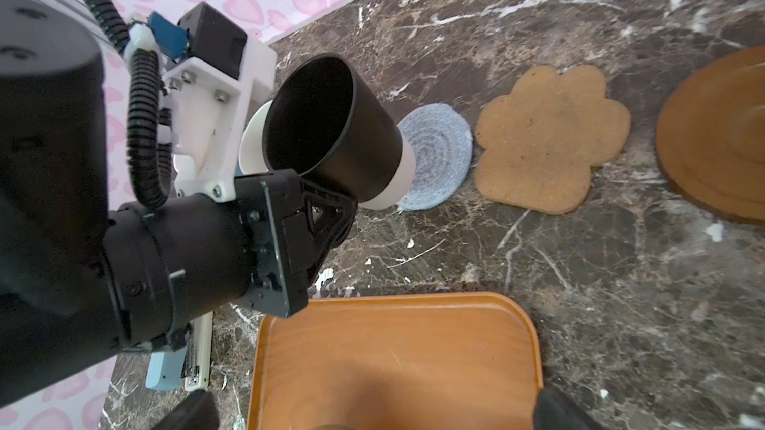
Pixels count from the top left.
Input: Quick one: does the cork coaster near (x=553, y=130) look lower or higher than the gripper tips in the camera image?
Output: Higher
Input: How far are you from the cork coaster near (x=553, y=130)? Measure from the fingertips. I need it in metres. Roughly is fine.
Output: 0.27 metres
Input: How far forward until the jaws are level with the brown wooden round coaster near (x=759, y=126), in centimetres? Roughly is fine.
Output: 15 centimetres
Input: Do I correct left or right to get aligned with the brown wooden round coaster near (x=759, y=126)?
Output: Right
